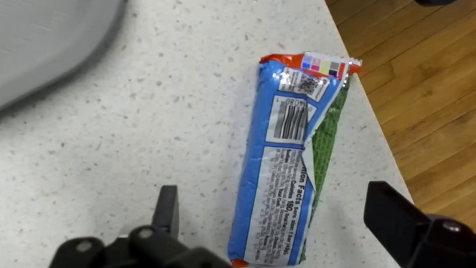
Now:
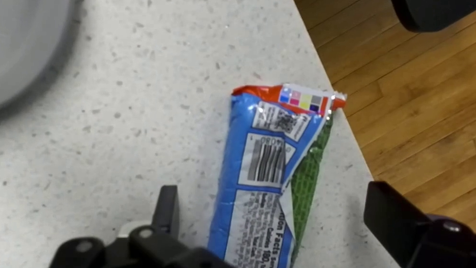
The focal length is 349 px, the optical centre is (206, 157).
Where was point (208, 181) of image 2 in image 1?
[238, 142]
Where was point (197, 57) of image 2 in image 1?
[229, 30]
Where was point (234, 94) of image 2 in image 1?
[261, 61]
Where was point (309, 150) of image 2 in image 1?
[328, 110]
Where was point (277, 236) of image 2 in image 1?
[299, 188]
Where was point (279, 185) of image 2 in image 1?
[301, 142]
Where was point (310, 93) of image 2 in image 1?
[329, 59]
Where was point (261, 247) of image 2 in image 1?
[285, 198]
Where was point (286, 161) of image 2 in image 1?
[308, 120]
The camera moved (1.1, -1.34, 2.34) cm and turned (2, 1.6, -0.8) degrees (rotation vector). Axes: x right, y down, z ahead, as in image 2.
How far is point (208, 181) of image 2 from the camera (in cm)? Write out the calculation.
In image 1: (238, 142)
Lens distortion: small
Corrected for the turn = (238, 142) rotated by (-2, -1.6, 0.8) degrees = (228, 155)
Disparity in y = 155 - 181 = -26 px
Pixels from centre = 155 - 157 = -2 px
Depth = (focal length * move down - pixels from centre * move ahead) / disparity = (349 * (-1.34) - (-2) * 2.34) / (-26) = (-467.66 - (-4.68)) / (-26) = -462.98 / (-26) = 17.8 cm
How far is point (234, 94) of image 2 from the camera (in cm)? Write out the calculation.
In image 1: (261, 61)
Lens distortion: small
Corrected for the turn = (261, 61) rotated by (-2, -1.6, 0.8) degrees = (252, 75)
Disparity in y = 75 - 94 = -19 px
Pixels from centre = 75 - 157 = -82 px
Depth = (focal length * move down - pixels from centre * move ahead) / disparity = (349 * (-1.34) - (-82) * 2.34) / (-19) = (-467.66 - (-191.88)) / (-19) = -275.78 / (-19) = 14.5 cm
